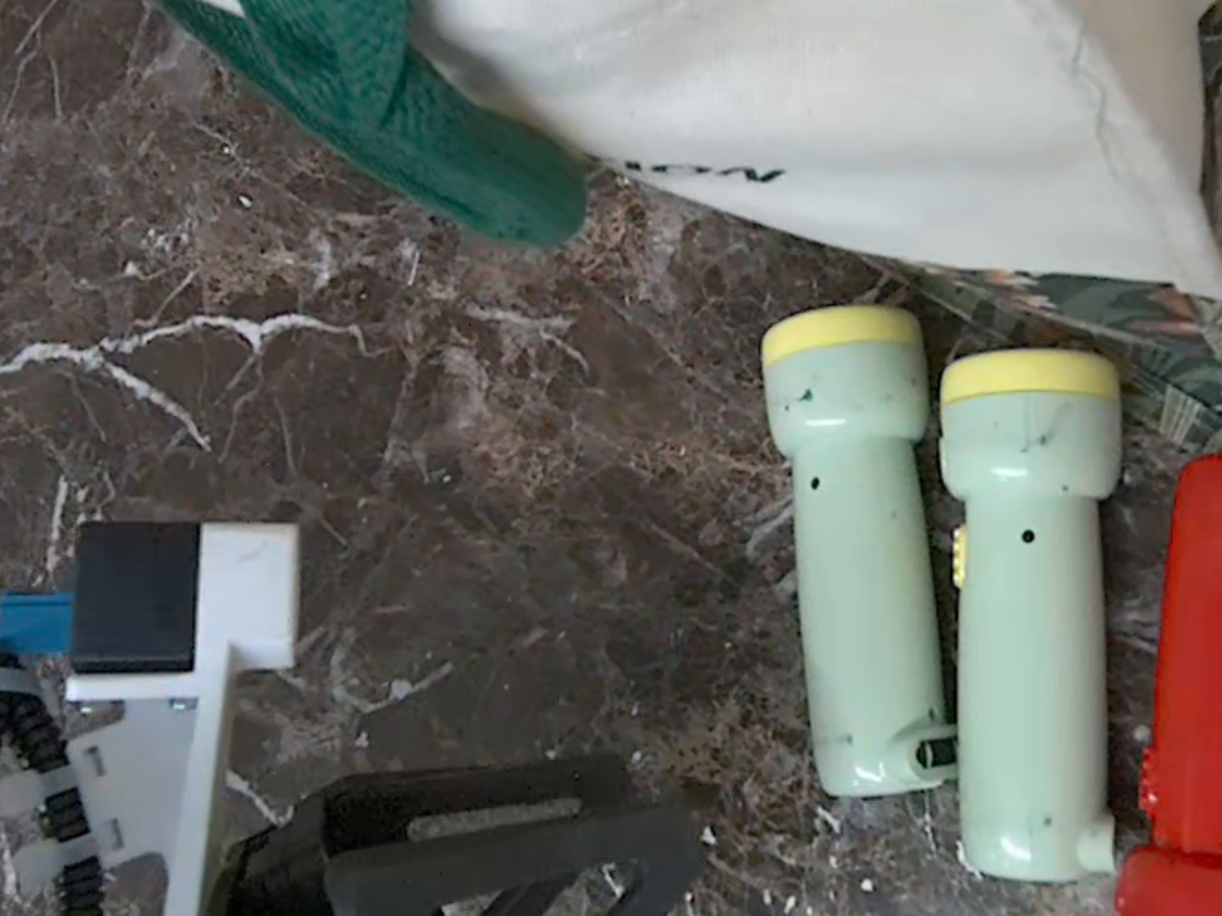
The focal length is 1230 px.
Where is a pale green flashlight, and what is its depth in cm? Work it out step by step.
Pixel: (1037, 396)
Edges: (960, 615), (1103, 615)
Span in the image = 1103 - 960 = 143 px
Physical span ≈ 3.4 cm
Depth = focal length × physical span / span in the image = 1230 × 3.4 / 143 = 29.2 cm
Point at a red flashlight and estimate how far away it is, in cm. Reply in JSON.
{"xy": [1221, 900], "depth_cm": 26.6}
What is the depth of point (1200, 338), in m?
0.272
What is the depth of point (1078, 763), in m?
0.295
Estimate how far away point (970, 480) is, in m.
0.313
